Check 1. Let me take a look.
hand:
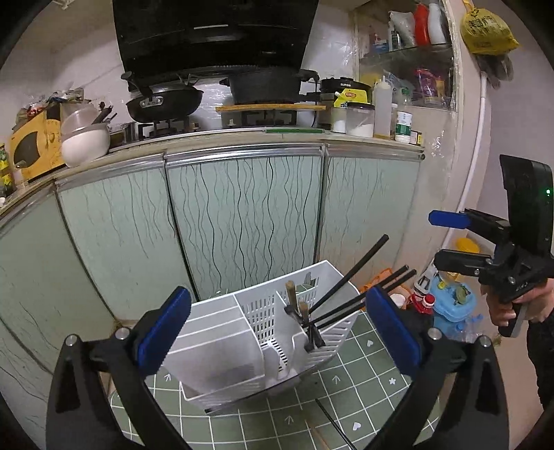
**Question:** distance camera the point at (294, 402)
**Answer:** around 257 mm

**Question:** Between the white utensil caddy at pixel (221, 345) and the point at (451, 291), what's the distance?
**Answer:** around 955 mm

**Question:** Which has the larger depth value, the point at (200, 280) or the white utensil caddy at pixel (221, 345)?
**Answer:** the point at (200, 280)

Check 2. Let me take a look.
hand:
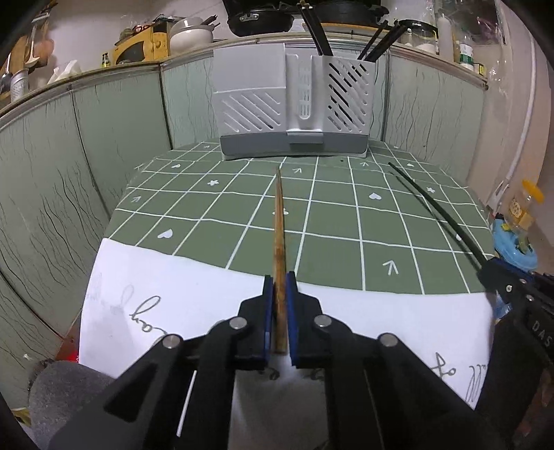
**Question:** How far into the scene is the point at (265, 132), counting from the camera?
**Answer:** around 292 mm

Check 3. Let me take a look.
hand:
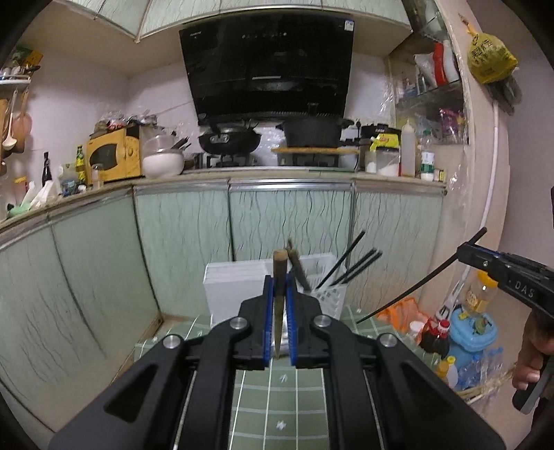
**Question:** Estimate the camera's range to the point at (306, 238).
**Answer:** around 790 mm

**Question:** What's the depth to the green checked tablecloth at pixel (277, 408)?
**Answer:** around 260 mm

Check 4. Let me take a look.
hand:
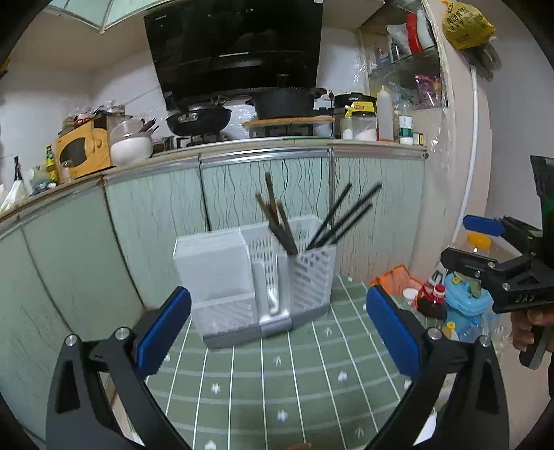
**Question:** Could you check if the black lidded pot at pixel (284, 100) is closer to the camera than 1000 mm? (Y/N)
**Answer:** Y

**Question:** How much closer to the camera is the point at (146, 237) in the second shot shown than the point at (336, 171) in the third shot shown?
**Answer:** 577 mm

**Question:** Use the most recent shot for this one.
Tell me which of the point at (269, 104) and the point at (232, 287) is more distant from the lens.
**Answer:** the point at (269, 104)

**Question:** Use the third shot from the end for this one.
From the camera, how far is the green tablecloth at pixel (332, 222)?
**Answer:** around 186 mm

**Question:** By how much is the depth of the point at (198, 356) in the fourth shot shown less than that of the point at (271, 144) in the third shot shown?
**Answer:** 927 mm

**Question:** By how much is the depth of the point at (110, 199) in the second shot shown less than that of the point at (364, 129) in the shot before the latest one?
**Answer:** 409 mm

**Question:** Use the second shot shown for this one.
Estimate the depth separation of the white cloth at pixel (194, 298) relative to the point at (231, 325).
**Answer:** around 51 mm

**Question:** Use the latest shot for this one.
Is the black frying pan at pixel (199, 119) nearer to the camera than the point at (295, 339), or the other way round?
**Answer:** the point at (295, 339)

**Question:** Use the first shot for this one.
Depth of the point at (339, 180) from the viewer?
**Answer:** around 624 mm

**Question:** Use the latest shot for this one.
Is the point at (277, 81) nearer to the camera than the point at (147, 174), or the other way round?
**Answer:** the point at (147, 174)

